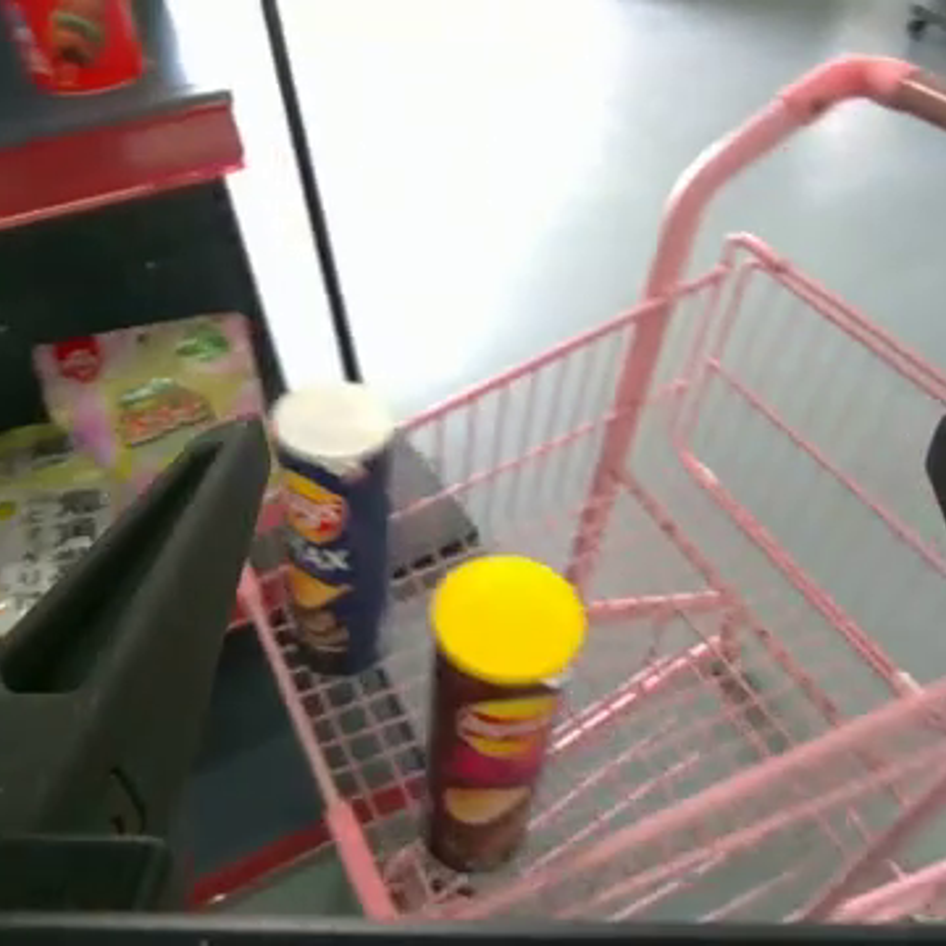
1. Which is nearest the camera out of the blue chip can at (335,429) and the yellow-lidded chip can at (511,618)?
The yellow-lidded chip can
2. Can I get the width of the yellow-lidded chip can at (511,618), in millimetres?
58 mm
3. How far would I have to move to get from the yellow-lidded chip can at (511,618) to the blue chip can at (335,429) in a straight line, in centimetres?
16.3 cm
